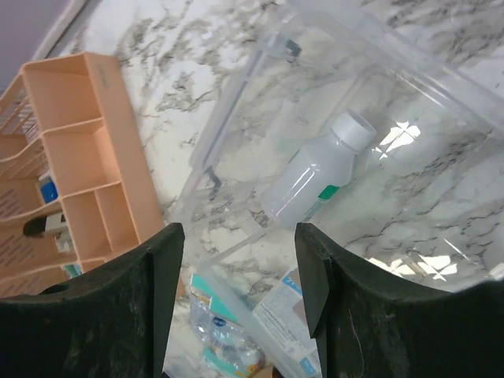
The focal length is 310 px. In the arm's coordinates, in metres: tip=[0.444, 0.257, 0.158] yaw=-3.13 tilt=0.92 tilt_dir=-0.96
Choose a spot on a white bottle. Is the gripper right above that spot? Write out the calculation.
White bottle: at (320, 167)
Where the gripper would land: (324, 196)
Offset right in the picture: about 0.000 m
Offset up in the picture: about 0.022 m
Picture right, in the arm's axes = (cos(yaw), sin(yaw)) = (cos(-3.13), sin(-3.13)) = (-1.000, -0.012)
Picture up, in the arm's axes = (-sin(yaw), cos(yaw)) = (0.012, -1.000)
Move = offset right * picture right + offset up * picture up = 0.000 * (-1.000, -0.012) + 0.022 * (0.012, -1.000) = (0.000, -0.022) m
Goal = tip + move = (0.444, 0.257) + (0.000, -0.022) = (0.444, 0.235) m
Distance to move = sqrt(0.000^2 + (-0.022)^2) = 0.022 m
Lined up (within 0.02 m)? 0.022 >= 0.02, so no
